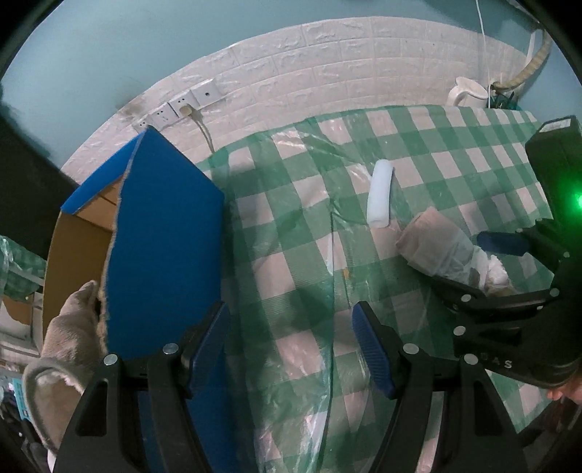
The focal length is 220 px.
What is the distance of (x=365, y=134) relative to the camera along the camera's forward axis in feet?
0.73

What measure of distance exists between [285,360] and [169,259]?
0.369ft

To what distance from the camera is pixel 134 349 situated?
0.08 meters

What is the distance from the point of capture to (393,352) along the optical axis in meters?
0.07

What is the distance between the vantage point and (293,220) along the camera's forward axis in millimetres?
203

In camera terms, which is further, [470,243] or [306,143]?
[306,143]

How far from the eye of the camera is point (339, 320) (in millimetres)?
167

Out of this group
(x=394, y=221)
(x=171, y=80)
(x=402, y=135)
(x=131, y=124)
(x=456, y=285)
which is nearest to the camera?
(x=456, y=285)

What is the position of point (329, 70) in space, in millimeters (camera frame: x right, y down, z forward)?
(118, -528, 511)

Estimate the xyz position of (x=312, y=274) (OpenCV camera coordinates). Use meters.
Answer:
(0.019, 0.024, 0.184)

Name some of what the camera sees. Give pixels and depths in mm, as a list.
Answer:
- blue-sided cardboard box (167,254): 129 mm

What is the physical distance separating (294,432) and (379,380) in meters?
0.12

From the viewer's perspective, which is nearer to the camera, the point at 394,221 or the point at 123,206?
the point at 123,206

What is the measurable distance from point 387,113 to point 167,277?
281 mm

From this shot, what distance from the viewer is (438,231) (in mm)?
147

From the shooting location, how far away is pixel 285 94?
58.8 cm

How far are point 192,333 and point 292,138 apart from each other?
221mm

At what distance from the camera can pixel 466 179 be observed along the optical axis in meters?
0.19
